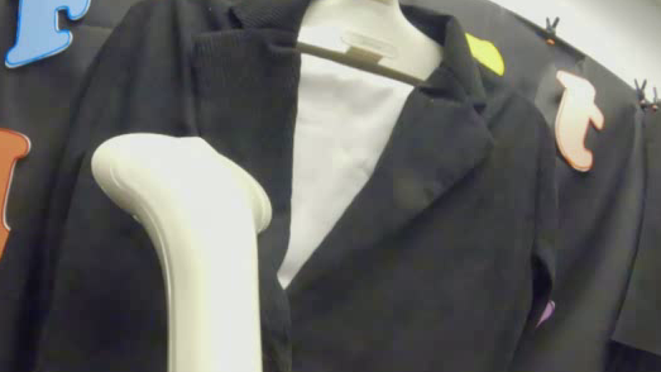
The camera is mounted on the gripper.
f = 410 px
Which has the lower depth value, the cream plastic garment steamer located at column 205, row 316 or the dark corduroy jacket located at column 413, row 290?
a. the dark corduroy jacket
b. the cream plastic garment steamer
b
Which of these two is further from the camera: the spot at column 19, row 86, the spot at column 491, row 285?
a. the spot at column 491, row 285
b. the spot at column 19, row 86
b
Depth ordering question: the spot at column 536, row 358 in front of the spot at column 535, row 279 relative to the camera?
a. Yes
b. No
b
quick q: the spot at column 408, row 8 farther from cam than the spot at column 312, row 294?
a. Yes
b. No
a
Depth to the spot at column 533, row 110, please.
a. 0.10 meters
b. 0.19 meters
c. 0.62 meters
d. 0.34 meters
d
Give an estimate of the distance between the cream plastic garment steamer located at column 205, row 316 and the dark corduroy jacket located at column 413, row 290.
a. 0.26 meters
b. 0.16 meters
b
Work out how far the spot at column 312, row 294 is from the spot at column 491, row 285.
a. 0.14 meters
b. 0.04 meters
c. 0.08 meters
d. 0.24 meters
a
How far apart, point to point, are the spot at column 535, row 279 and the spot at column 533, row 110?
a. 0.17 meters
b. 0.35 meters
a
